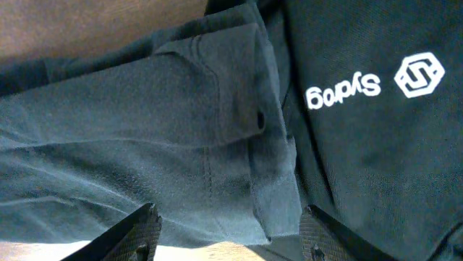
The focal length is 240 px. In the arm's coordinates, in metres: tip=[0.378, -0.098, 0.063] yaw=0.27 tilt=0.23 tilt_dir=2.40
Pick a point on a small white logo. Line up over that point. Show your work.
Small white logo: pixel (422, 62)
Where the gripper would land: (241, 161)
Error right in the picture: about 0.098 m
Error up in the picture: about 0.062 m
Picture right, in the arm's axes = (cos(yaw), sin(yaw)) = (cos(0.27), sin(0.27)) = (0.964, 0.267)
Picture up, in the arm's axes = (-sin(yaw), cos(yaw)) = (-0.267, 0.964)
Move = error right * picture right + error up * picture up = 0.098 * (0.964, 0.267) + 0.062 * (-0.267, 0.964) = (0.078, 0.086) m
Goal = tip + move = (0.378, -0.098) + (0.078, 0.086) = (0.456, -0.012) m
Length of the move = sqrt(0.078^2 + 0.086^2) = 0.116 m
Lined up before moving (within 0.02 m)? 0.116 >= 0.02, so no
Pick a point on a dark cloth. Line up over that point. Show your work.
Dark cloth: pixel (113, 159)
Where the gripper would land: (241, 161)
Error right in the picture: about -0.081 m
Error up in the picture: about 0.002 m
Picture right, in the arm's axes = (cos(yaw), sin(yaw)) = (cos(0.27), sin(0.27)) = (0.964, 0.267)
Picture up, in the arm's axes = (-sin(yaw), cos(yaw)) = (-0.267, 0.964)
Move = error right * picture right + error up * picture up = -0.081 * (0.964, 0.267) + 0.002 * (-0.267, 0.964) = (-0.079, -0.020) m
Goal = tip + move = (0.378, -0.098) + (-0.079, -0.020) = (0.299, -0.118) m
Length of the move = sqrt((-0.079)^2 + (-0.020)^2) = 0.081 m
Lined up before moving (within 0.02 m)? 0.081 >= 0.02, so no
